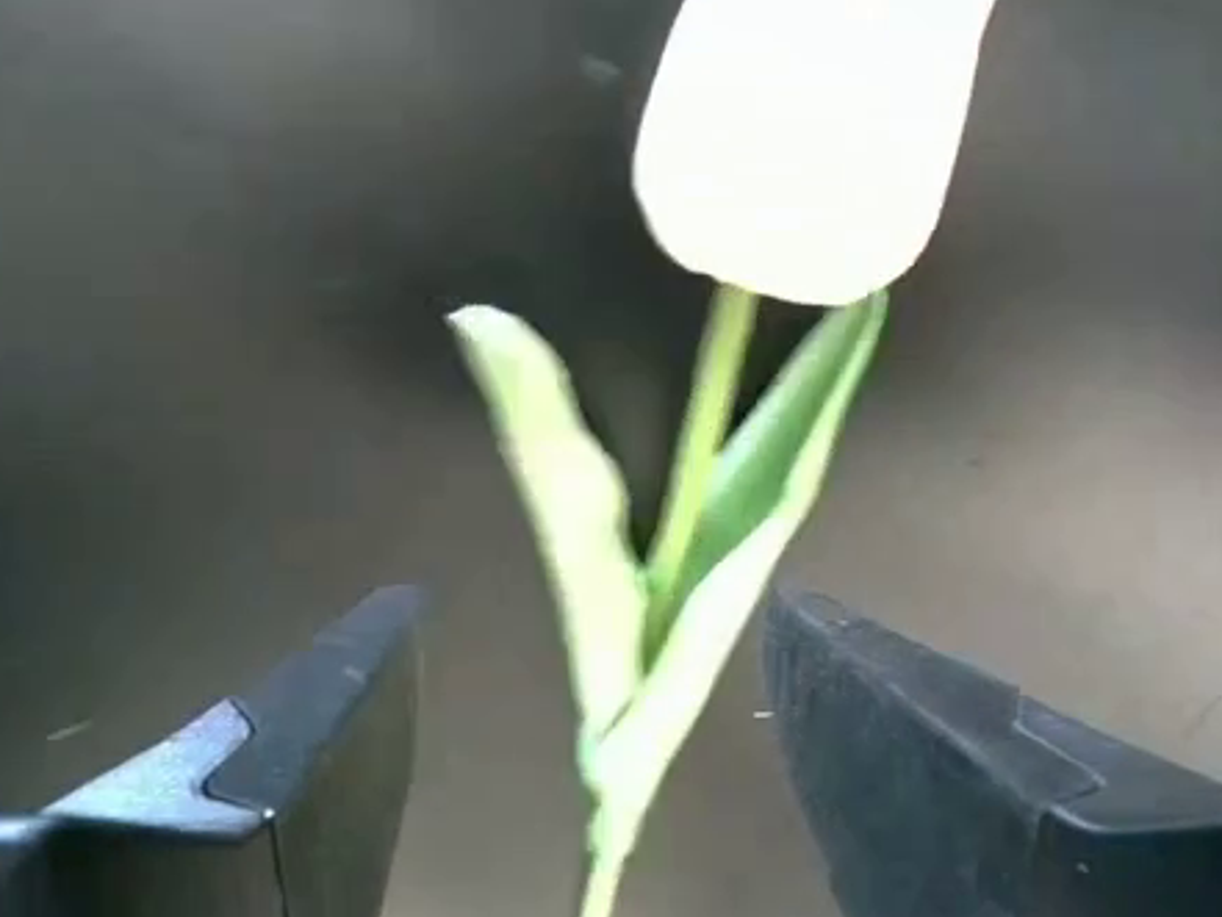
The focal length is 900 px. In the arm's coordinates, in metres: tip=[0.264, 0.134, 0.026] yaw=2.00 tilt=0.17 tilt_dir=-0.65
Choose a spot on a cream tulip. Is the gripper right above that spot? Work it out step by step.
Cream tulip: pixel (799, 126)
Spot straight below the gripper: (624, 545)
Offset right in the picture ≈ 0.015 m
Offset up in the picture ≈ 0.058 m
Picture right, in the arm's axes = (cos(yaw), sin(yaw)) = (cos(2.00), sin(2.00)) = (-0.416, 0.909)
Picture up, in the arm's axes = (-sin(yaw), cos(yaw)) = (-0.909, -0.416)
Move = offset right × picture right + offset up × picture up = 0.015 × (-0.416, 0.909) + 0.058 × (-0.909, -0.416) = (-0.059, -0.010) m
New position = tip + move = (0.264, 0.134) + (-0.059, -0.010) = (0.205, 0.124) m
Length of the move = √((-0.059)² + (-0.010)²) = 0.060 m
Lined up (within 0.02 m)? 0.060 ≥ 0.02, so no
